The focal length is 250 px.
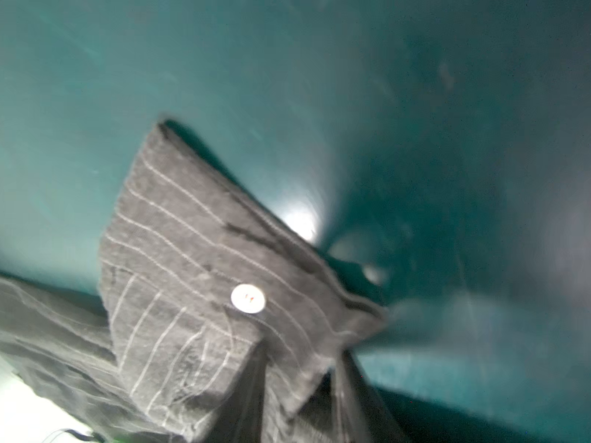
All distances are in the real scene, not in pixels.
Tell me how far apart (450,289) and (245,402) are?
63 millimetres

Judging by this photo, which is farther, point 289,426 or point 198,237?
point 289,426

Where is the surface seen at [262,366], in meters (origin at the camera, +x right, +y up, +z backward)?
(-0.011, -0.047, -0.087)

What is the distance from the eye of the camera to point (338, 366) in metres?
0.081

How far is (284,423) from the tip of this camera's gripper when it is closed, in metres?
0.037

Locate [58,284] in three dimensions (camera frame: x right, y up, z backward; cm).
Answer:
(-17.1, -4.2, -17.9)

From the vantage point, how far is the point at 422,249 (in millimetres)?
66

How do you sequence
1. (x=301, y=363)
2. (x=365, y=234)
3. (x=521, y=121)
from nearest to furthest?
(x=521, y=121)
(x=365, y=234)
(x=301, y=363)

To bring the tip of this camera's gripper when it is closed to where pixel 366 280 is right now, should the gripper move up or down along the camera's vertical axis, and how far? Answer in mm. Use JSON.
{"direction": "up", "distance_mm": 31}

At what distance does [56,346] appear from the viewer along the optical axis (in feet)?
0.598

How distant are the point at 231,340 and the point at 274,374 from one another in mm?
21

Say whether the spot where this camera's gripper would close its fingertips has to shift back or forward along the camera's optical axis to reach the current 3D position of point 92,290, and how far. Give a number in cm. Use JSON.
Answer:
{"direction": "forward", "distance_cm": 6.5}

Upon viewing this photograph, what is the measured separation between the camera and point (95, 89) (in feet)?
0.260

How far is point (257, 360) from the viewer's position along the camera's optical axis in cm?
8.3

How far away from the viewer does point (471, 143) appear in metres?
0.050

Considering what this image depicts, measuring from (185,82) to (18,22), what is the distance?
0.210 feet

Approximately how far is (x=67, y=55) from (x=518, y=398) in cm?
17.3

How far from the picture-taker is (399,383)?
95 millimetres

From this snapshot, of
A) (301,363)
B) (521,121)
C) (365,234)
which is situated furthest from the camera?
(301,363)

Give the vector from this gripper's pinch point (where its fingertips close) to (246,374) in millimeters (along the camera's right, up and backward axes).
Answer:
(-14, 4, 18)

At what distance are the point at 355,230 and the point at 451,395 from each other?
69 millimetres

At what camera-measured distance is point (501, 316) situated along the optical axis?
0.067 meters

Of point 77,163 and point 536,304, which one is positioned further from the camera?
point 77,163

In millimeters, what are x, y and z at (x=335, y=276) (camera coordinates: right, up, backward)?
(12, -16, -78)

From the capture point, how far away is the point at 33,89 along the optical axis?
90mm

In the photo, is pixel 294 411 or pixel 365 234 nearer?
pixel 365 234

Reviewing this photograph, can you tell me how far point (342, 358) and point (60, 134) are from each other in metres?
0.132
